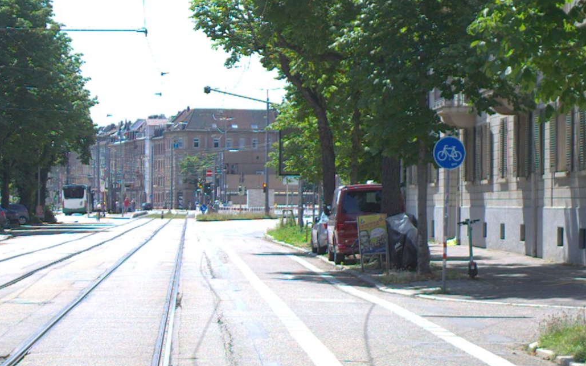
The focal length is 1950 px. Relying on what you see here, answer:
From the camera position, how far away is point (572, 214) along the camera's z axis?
4659 cm

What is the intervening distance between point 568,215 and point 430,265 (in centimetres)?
486

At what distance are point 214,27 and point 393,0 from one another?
2452 centimetres

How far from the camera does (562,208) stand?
47793mm

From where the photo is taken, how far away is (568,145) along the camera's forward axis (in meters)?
47.7

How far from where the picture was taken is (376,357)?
63.5 ft

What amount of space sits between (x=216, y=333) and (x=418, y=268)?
16.7 meters

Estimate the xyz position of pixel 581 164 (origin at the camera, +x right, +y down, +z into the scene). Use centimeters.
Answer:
(681, -43, 4652)

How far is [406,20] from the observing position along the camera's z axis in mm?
40399

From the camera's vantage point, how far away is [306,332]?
22.8 metres

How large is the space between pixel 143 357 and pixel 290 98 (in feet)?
169

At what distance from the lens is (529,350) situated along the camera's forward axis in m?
20.9

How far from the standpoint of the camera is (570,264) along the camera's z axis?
42557mm

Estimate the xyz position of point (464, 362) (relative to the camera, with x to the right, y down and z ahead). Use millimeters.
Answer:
(1669, 1741, 19065)

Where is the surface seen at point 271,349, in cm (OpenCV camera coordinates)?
(-22, 170, 1996)

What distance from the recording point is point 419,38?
128 ft
